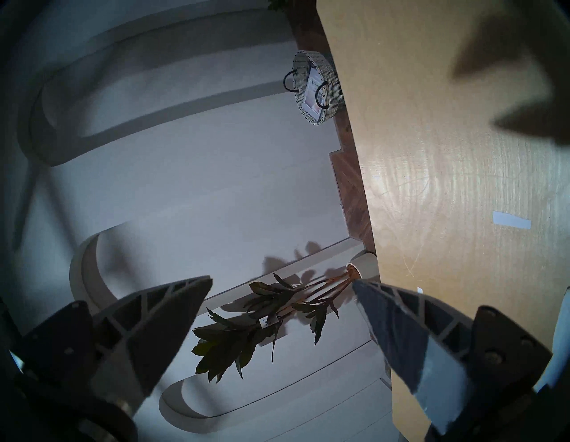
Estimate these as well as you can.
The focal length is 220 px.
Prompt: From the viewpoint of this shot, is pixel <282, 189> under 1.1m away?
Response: no

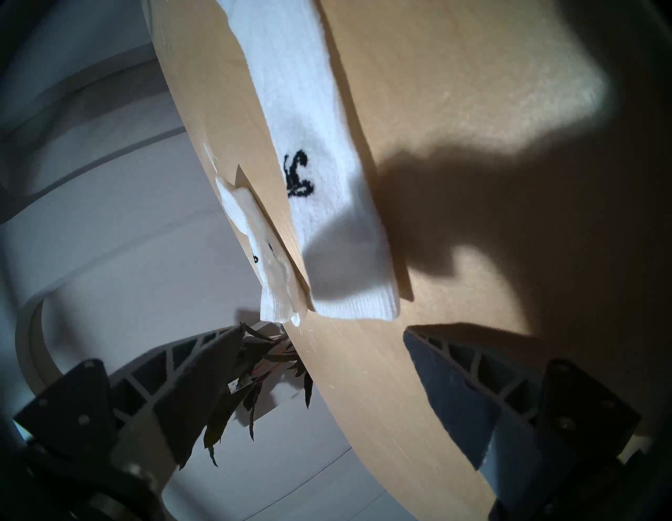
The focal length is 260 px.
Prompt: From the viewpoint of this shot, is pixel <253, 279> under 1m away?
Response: no

